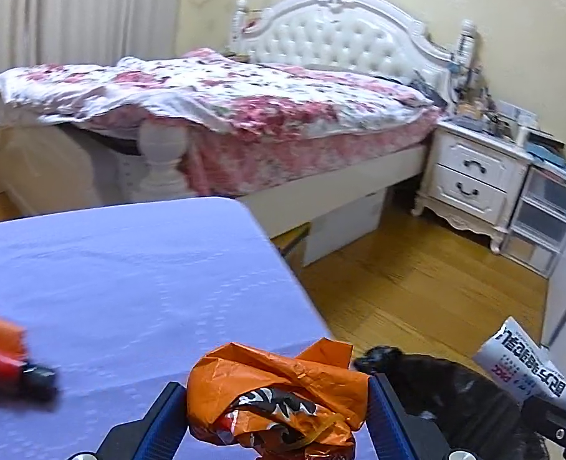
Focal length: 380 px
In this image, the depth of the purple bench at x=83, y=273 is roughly 287 mm.
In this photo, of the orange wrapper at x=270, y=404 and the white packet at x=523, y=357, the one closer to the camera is the orange wrapper.
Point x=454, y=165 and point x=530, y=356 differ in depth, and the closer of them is point x=530, y=356.
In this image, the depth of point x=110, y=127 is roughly 705 mm.
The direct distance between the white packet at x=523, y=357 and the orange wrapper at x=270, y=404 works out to 161 mm.
